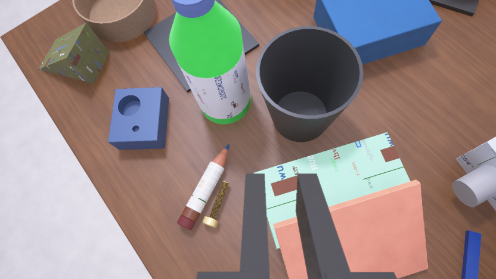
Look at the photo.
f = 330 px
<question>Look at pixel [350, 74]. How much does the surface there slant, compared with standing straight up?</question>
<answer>8 deg</answer>
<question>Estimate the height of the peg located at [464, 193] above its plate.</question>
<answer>0.032 meters</answer>
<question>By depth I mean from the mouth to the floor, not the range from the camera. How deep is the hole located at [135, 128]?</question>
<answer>0.006 meters</answer>
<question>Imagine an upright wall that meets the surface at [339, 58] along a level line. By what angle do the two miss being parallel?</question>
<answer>9 deg</answer>
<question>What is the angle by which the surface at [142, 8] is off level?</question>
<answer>89 deg</answer>
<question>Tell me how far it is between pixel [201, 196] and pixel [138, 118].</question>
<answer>0.110 meters</answer>
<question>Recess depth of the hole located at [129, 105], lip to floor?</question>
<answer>0.014 meters</answer>
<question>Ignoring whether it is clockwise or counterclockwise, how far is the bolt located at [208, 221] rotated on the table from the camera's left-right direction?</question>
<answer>70 deg</answer>
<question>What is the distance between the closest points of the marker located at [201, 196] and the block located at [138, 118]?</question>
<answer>0.057 meters</answer>
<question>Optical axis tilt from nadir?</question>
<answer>20 deg</answer>
